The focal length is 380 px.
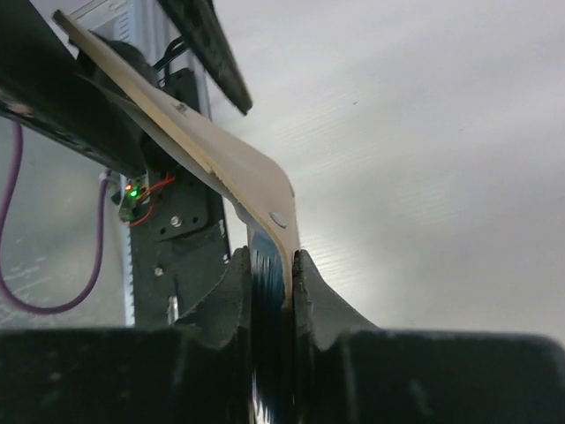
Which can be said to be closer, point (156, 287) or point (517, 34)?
point (517, 34)

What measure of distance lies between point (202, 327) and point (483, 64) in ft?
1.108

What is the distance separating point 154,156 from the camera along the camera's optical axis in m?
0.379

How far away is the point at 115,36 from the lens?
525mm

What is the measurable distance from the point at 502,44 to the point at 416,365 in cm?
36.5

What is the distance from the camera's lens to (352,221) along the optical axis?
327 mm

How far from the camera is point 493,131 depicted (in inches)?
11.86

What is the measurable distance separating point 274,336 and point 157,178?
337 millimetres

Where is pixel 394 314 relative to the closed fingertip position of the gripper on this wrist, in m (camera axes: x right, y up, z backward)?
(0.089, -0.062, -0.145)

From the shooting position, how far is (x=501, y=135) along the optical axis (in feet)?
0.978

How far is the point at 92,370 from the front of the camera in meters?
0.032

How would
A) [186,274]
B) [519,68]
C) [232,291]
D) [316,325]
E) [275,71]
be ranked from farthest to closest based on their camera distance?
1. [275,71]
2. [186,274]
3. [519,68]
4. [232,291]
5. [316,325]

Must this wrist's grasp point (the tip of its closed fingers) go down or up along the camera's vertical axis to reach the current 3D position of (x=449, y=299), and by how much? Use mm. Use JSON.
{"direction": "down", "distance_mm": 48}

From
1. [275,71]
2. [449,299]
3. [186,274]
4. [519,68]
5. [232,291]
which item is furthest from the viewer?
[275,71]

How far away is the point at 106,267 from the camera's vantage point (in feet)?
1.374

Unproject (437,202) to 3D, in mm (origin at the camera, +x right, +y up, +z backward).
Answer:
(123, 7, -304)

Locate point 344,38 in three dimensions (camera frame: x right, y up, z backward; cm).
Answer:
(6.2, 17.2, -37.8)

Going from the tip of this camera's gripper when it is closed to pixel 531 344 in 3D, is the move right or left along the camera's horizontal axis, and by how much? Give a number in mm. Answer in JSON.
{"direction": "right", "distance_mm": 24}

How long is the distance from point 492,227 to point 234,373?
27.5 centimetres

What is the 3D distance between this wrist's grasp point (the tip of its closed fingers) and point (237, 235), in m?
0.222

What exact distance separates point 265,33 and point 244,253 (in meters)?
0.354

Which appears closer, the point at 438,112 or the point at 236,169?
the point at 236,169

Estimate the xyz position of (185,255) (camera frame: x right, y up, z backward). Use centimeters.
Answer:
(-9.7, -4.4, -38.1)

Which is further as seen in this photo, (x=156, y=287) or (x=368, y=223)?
(x=156, y=287)

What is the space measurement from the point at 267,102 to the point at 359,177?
0.434 feet

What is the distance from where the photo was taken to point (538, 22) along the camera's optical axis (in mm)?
309

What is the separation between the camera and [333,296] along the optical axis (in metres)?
0.097
